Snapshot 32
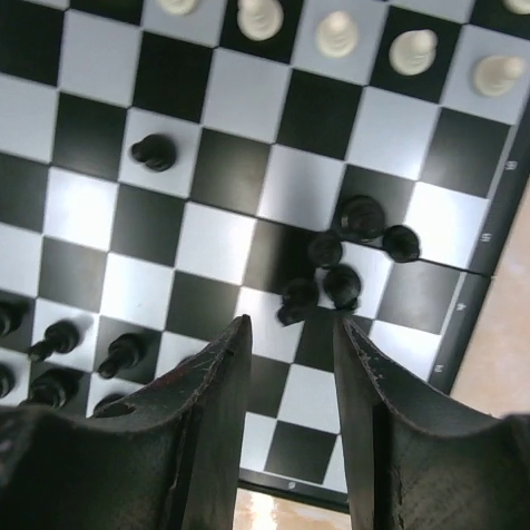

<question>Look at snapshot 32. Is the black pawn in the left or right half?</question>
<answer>left</answer>
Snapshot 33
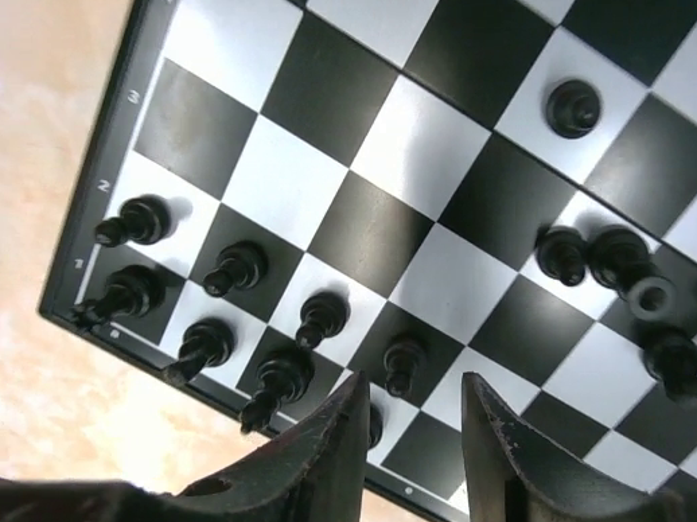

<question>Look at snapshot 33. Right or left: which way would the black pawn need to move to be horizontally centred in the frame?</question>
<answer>right</answer>
